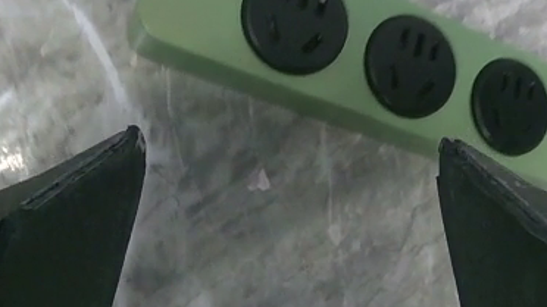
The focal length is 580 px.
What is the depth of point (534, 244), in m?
0.09
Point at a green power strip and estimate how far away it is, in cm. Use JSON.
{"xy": [188, 21], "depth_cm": 17.6}
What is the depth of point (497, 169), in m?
0.12
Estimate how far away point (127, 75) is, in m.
0.19
